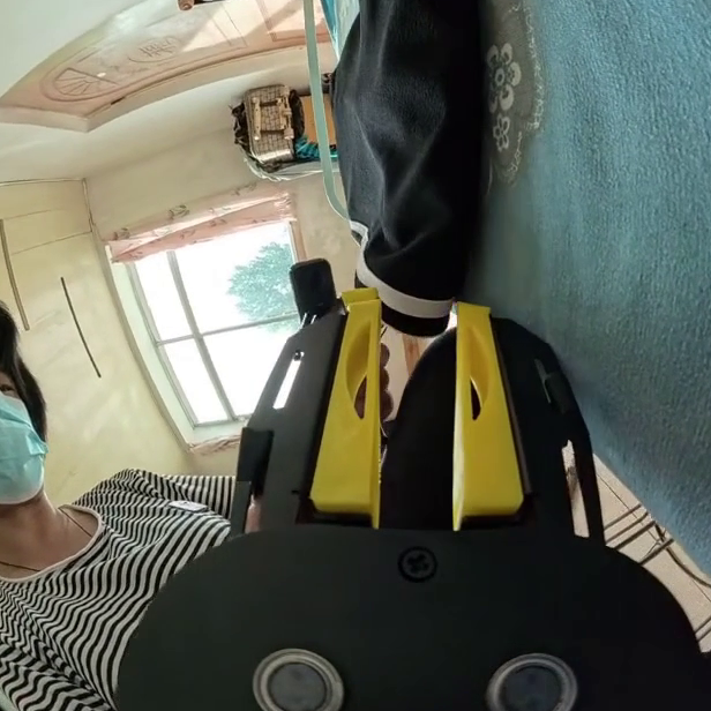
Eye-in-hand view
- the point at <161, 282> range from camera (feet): 11.6
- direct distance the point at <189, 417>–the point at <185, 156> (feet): 11.1
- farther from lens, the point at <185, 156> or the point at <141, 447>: point at <141, 447>
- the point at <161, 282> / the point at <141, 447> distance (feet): 6.5
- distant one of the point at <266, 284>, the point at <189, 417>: point at <189, 417>
